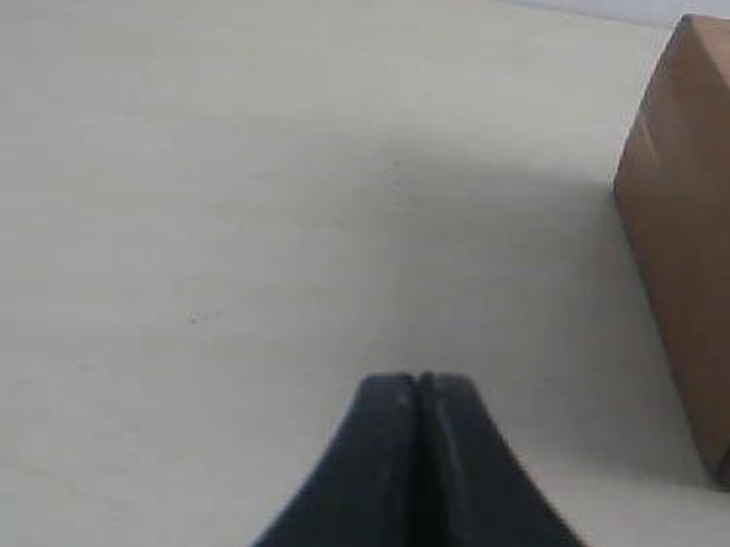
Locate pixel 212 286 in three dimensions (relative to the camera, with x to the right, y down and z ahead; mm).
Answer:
(-61, 5, 391)

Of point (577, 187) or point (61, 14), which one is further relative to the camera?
point (61, 14)

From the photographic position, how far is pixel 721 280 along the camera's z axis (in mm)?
356

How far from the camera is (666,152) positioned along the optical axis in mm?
427

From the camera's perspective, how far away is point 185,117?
482 millimetres

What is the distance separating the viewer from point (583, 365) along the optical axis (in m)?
0.389

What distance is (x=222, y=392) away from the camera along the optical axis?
34.8 cm

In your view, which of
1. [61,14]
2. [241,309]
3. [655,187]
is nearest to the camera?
[241,309]

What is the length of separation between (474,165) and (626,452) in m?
0.187

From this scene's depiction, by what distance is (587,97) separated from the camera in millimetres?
575

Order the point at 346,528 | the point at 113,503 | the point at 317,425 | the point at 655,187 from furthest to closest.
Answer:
the point at 655,187 → the point at 317,425 → the point at 113,503 → the point at 346,528

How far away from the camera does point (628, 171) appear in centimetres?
47.3

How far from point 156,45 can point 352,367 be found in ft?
0.849

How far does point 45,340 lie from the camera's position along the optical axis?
0.354 metres

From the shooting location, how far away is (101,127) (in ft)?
1.521

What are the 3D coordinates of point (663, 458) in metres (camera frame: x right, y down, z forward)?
(0.111, 0.068, 0.358)

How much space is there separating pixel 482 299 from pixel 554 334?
3.4 centimetres

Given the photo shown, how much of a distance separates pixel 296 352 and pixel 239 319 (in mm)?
27

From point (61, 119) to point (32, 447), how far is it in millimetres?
197

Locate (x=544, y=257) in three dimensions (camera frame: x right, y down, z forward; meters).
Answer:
(0.084, -0.008, 0.443)

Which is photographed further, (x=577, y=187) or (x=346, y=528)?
(x=577, y=187)

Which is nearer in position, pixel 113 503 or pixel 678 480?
pixel 113 503

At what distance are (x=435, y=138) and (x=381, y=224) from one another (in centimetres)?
8.9
